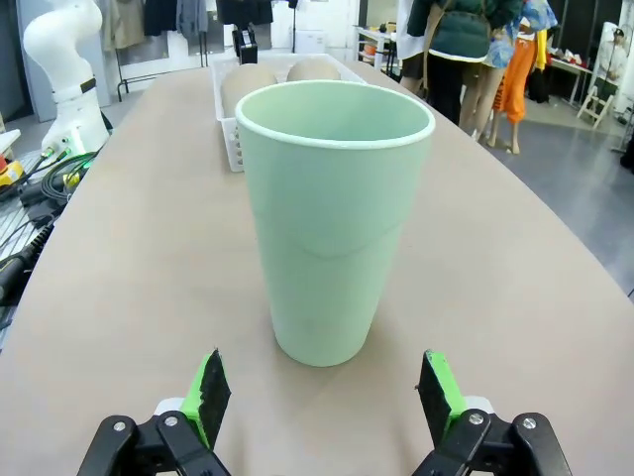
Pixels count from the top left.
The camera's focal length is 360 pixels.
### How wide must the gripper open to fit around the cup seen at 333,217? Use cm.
Probably around 7.3 cm.

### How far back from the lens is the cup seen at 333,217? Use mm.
Around 141 mm.

